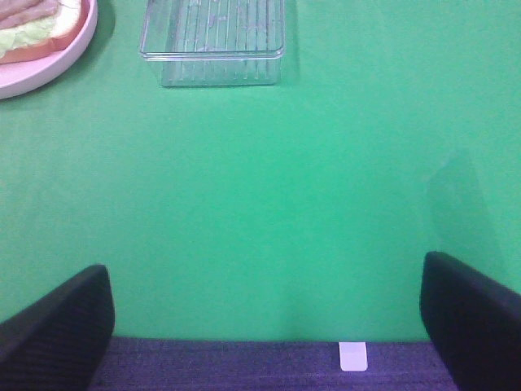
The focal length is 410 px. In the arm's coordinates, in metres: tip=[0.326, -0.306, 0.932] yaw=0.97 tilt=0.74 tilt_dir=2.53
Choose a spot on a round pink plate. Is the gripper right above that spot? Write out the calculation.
Round pink plate: at (20, 77)
Going straight down, the gripper lands at: (251, 320)
Gap right in the image ≈ -0.216 m
Gap up in the image ≈ 0.218 m
Image right, in the arm's axes = (cos(yaw), sin(yaw)) = (cos(0.97), sin(0.97)) = (0.565, 0.825)
Image up, in the arm's axes = (-sin(yaw), cos(yaw)) = (-0.825, 0.565)
Move = gap right · image right + gap up · image up = -0.216 · (0.565, 0.825) + 0.218 · (-0.825, 0.565) = (-0.302, -0.055) m
New position = tip + move = (0.326, -0.306) + (-0.302, -0.055) = (0.024, -0.361) m
Length of the move = √((-0.302)² + (-0.055)²) = 0.307 m
Lined up (within 0.02 m)? 0.307 ≥ 0.02, so no
